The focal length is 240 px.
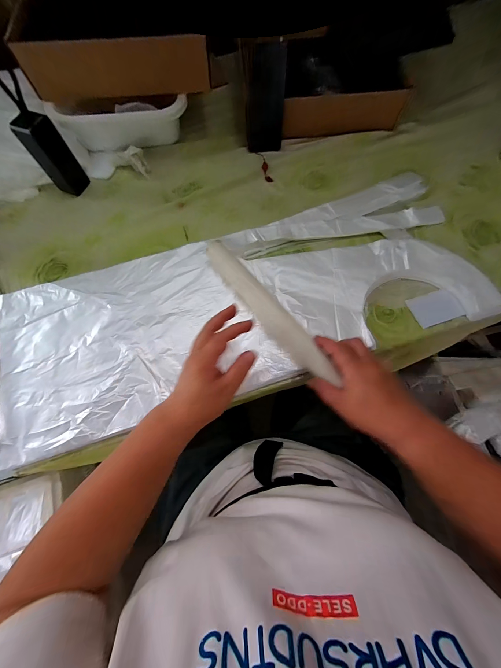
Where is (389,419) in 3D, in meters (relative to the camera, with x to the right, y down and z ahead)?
(0.159, 0.099, 0.276)

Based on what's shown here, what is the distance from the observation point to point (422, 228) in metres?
0.495

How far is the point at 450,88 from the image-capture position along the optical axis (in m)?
0.710

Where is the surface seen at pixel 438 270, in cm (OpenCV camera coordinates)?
(34.4, -11.6, 44.5)

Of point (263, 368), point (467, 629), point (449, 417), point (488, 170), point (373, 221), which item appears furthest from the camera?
point (449, 417)

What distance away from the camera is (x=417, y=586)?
0.544 ft

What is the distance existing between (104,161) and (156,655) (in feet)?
2.632

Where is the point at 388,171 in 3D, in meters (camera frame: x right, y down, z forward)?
(0.330, -0.390, 0.587)

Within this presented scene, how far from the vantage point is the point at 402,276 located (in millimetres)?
450

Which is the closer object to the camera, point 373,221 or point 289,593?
point 289,593

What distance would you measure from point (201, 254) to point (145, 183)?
0.247 meters

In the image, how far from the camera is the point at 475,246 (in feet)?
1.593

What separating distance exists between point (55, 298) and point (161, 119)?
44.5cm

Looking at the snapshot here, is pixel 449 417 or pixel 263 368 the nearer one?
pixel 263 368

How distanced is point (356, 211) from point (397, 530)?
0.528m

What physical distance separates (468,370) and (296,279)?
2.496 ft

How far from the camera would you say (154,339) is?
0.413 m

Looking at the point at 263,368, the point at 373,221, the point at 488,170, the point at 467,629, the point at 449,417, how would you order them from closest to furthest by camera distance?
the point at 467,629 → the point at 263,368 → the point at 373,221 → the point at 488,170 → the point at 449,417

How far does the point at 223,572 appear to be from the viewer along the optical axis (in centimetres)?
19.0

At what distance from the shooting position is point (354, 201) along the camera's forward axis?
0.523 m

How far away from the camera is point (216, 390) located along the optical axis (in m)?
0.282

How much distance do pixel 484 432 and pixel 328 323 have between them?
2.295ft

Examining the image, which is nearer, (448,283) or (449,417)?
(448,283)
